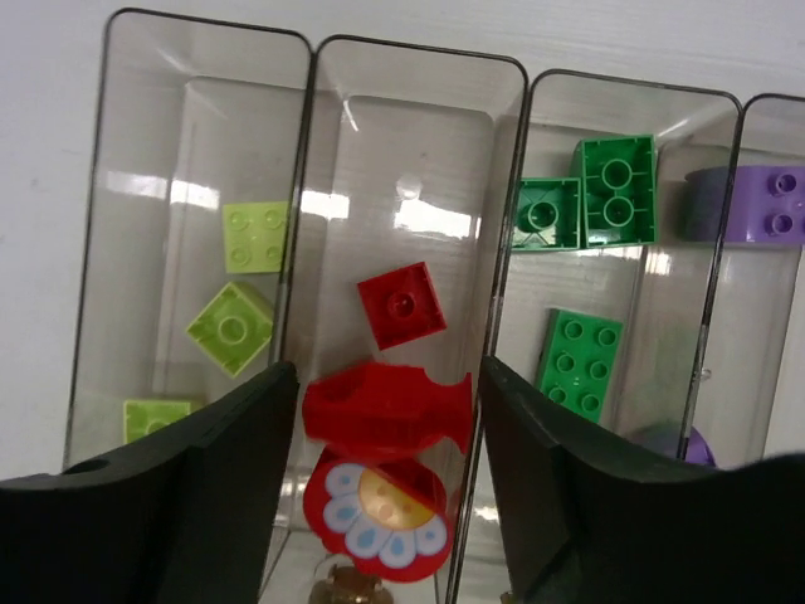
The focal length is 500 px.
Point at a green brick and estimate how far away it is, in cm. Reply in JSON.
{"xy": [580, 349], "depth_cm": 23.2}
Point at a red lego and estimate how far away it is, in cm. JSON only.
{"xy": [400, 302], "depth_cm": 22.1}
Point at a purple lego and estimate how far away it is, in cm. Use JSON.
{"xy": [767, 208], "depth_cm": 20.0}
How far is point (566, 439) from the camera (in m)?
0.084
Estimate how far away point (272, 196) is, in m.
0.243
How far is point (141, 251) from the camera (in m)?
0.246
